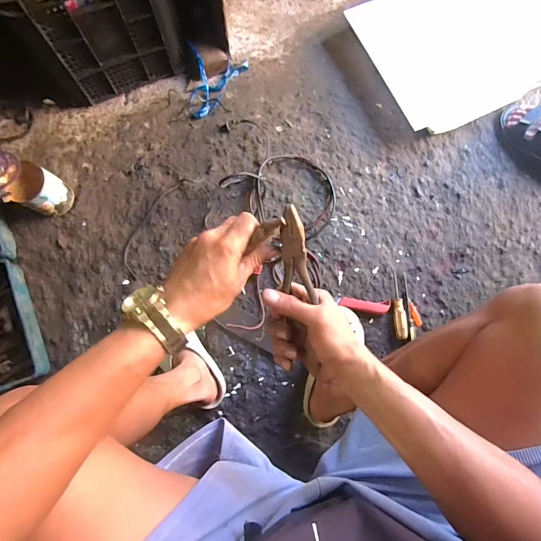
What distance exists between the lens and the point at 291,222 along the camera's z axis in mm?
336

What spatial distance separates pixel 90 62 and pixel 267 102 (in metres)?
0.446

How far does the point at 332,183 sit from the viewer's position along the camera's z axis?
856 millimetres

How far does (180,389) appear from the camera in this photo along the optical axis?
0.594 metres

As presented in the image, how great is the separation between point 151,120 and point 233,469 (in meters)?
0.868

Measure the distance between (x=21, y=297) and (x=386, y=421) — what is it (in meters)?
0.811

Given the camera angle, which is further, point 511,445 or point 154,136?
point 154,136

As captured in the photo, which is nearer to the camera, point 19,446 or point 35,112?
point 19,446

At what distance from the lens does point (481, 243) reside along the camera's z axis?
2.699 feet

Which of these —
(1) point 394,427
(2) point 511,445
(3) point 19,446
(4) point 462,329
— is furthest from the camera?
(4) point 462,329

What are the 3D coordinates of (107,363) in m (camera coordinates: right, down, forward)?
(-0.135, 0.077, 0.268)

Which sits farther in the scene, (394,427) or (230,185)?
(230,185)

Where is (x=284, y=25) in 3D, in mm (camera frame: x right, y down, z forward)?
(41, -732, 967)

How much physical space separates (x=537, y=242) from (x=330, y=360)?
799mm

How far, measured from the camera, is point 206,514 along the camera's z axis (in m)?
0.383

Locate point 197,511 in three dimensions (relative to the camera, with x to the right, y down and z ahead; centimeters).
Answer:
(-8.5, 28.3, 38.0)

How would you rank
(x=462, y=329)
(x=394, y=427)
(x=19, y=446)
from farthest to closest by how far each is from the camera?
(x=462, y=329)
(x=394, y=427)
(x=19, y=446)

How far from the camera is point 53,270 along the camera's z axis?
0.809 meters

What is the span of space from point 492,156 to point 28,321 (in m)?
1.242

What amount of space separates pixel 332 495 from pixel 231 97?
94.5 centimetres

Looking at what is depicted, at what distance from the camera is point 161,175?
0.871 metres

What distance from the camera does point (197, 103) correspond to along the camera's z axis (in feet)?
2.949

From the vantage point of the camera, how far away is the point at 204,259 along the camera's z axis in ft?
1.014
